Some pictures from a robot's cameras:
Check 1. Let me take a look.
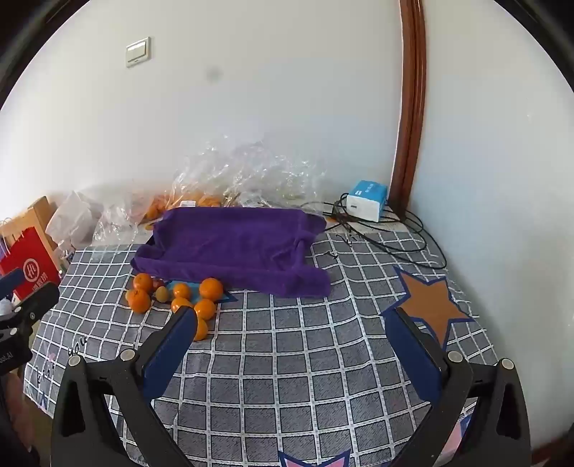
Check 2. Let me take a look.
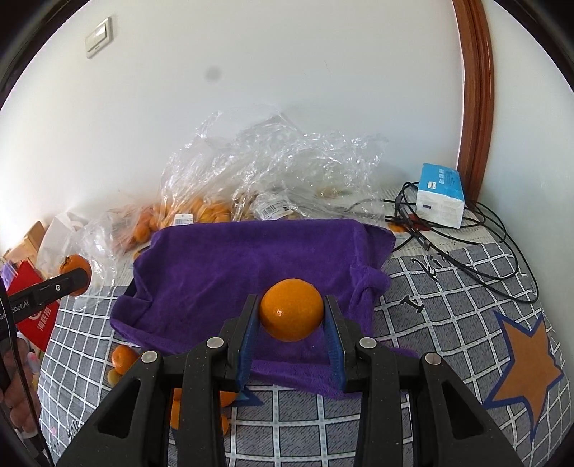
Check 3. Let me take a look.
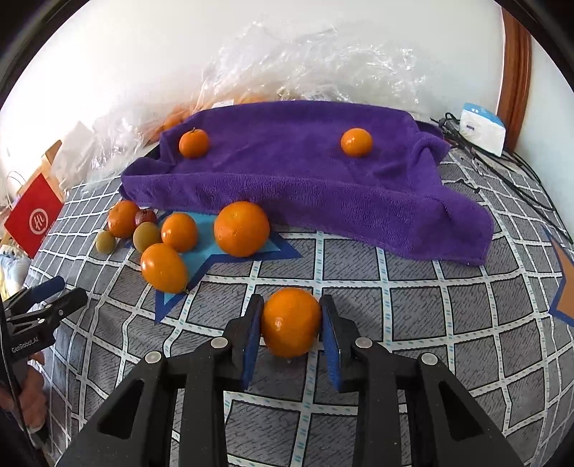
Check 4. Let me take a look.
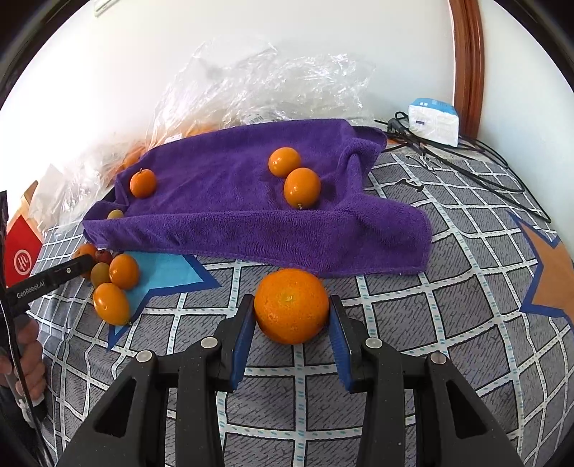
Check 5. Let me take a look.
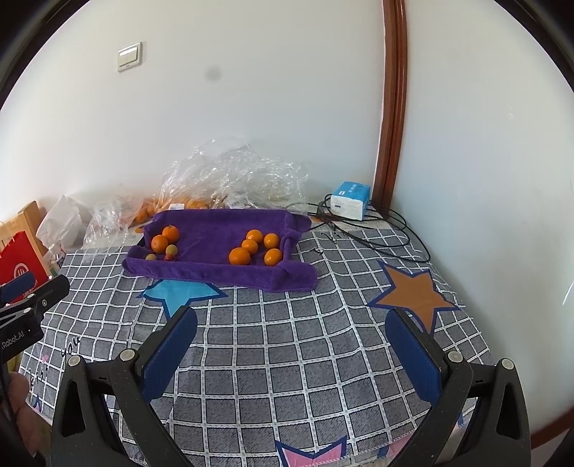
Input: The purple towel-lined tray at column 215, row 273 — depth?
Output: approx. 356 mm
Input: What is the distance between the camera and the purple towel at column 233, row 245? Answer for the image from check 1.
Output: approx. 443 mm
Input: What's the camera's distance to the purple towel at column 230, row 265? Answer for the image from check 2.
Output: approx. 308 mm
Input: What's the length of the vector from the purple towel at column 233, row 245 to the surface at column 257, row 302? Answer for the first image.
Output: approx. 155 mm
